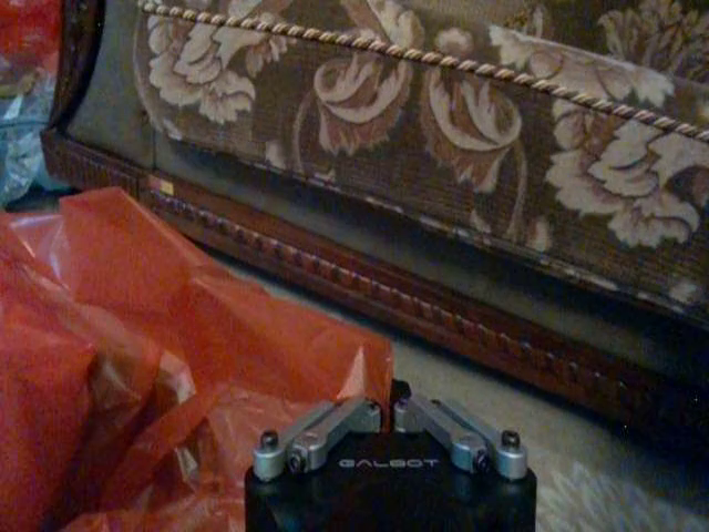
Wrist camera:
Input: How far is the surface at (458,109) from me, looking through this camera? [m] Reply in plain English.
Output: Looks like 0.48 m.
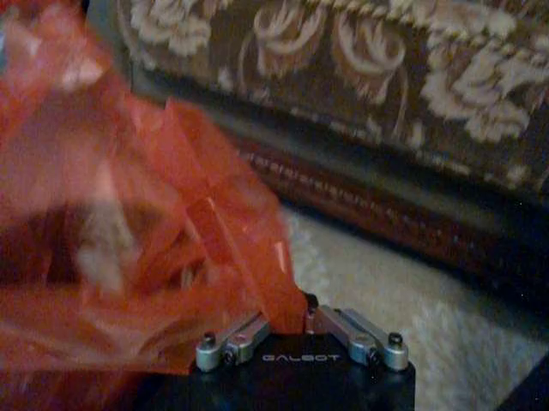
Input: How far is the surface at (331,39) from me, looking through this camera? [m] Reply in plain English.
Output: Looks like 0.52 m.
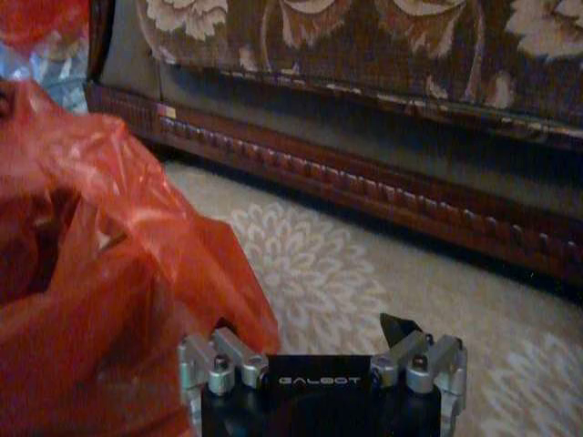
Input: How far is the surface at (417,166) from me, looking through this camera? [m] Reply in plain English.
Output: Looks like 0.56 m.
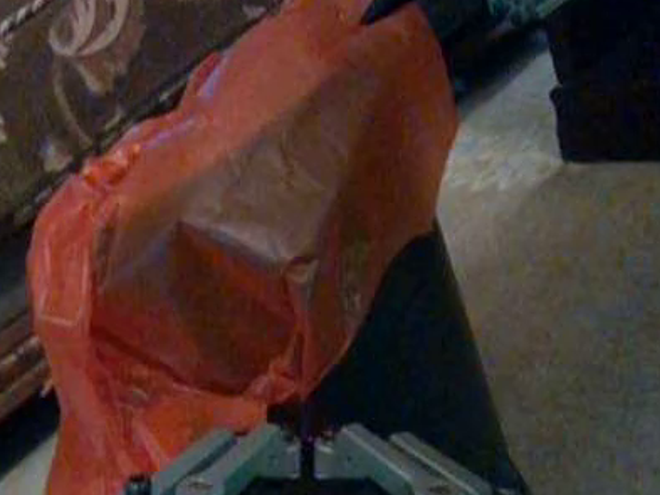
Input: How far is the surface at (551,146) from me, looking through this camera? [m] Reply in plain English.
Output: Looks like 0.78 m.
